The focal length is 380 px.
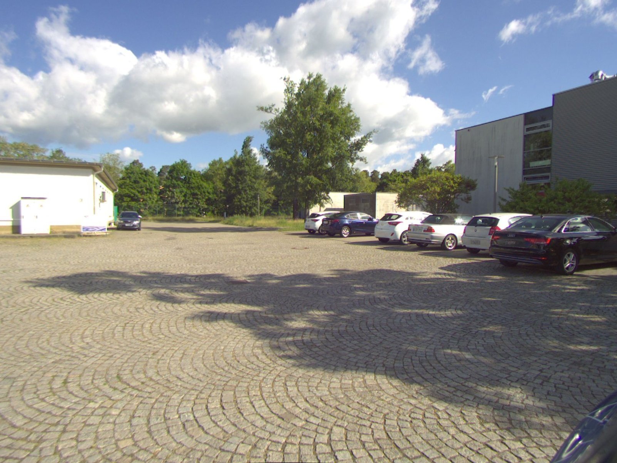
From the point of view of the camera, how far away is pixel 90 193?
22688 mm

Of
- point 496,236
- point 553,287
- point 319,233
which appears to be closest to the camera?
point 553,287

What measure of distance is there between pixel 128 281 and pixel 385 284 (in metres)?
5.94

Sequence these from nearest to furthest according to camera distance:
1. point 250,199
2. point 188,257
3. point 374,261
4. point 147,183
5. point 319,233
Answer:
point 374,261
point 188,257
point 319,233
point 250,199
point 147,183

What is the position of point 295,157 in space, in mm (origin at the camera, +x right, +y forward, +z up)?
(-1014, 29255, 5447)

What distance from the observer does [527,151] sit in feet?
88.2

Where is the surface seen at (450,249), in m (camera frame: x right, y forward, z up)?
(5.46, 15.00, -0.66)

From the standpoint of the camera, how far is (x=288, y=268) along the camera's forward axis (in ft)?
36.4

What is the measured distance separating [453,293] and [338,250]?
7.61m

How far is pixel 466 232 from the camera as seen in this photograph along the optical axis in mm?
13606

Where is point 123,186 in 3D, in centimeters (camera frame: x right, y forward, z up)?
(-3353, 6773, 790)

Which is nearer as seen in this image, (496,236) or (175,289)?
(175,289)

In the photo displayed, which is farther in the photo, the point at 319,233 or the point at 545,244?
the point at 319,233

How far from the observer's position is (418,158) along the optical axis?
78.7 metres

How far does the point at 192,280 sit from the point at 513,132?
26.5 meters

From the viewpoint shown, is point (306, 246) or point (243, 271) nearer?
point (243, 271)

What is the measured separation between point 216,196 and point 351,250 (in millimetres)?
51021

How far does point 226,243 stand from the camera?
18.7 m

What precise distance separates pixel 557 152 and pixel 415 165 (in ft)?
185

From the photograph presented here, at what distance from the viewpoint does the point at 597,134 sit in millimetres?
22897

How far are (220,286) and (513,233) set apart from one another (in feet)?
24.5

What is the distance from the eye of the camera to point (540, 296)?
7269 mm

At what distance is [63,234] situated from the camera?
2114 centimetres
